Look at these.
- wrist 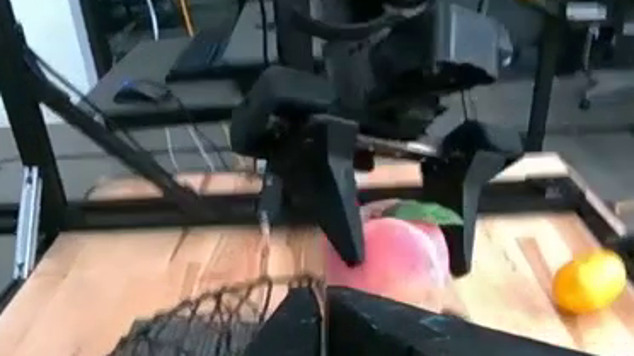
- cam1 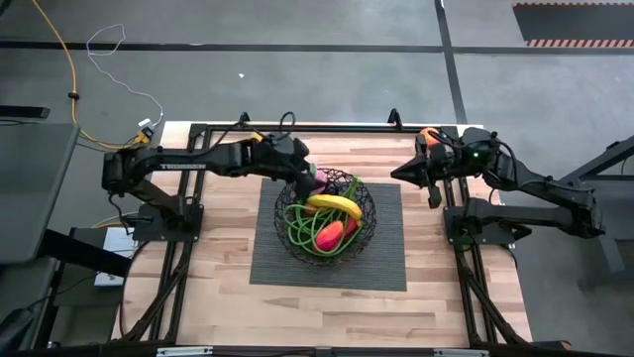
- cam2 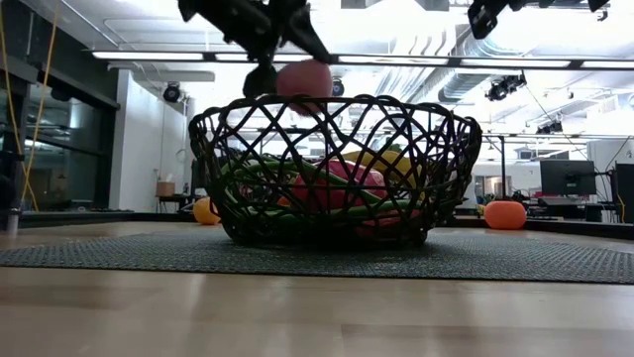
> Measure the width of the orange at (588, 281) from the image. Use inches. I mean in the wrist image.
Approximately 2.9 in.
